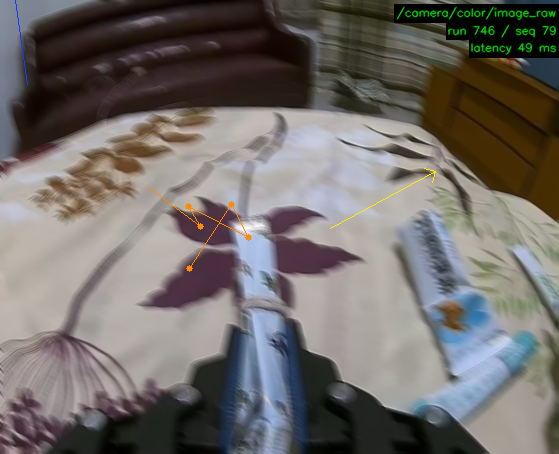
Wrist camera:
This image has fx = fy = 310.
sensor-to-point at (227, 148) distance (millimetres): 319
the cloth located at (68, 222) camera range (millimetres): 209
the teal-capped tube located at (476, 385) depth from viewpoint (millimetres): 117
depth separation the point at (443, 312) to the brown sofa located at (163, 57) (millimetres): 1624
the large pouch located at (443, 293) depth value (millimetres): 154
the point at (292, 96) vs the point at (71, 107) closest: point at (71, 107)
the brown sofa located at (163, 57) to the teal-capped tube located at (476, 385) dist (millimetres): 2256
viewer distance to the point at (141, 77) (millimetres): 1642
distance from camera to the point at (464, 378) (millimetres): 122
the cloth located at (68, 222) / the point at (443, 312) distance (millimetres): 276
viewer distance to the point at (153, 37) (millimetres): 1759
